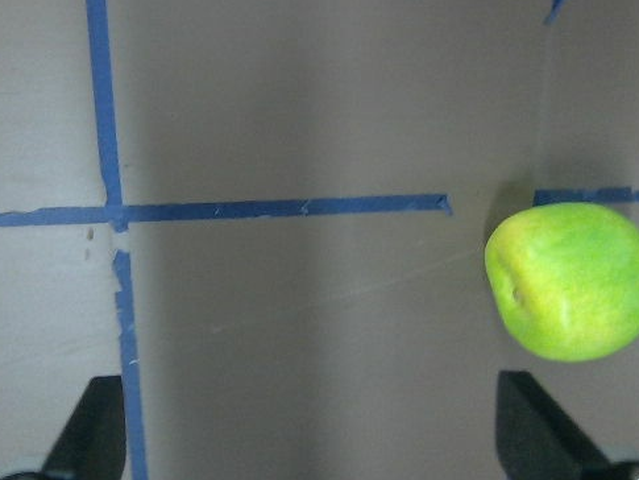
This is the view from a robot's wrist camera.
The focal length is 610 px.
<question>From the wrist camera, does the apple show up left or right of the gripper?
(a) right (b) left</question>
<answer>(a)</answer>
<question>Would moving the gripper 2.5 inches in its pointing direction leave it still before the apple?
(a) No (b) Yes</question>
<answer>(b)</answer>
